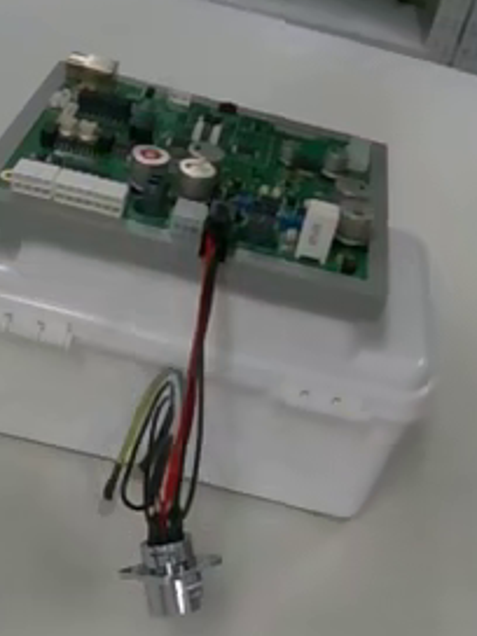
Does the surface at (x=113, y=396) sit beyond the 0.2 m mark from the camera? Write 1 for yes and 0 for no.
1

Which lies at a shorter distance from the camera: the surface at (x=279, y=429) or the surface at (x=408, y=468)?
the surface at (x=279, y=429)

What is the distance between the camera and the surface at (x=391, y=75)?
about 1.085 m

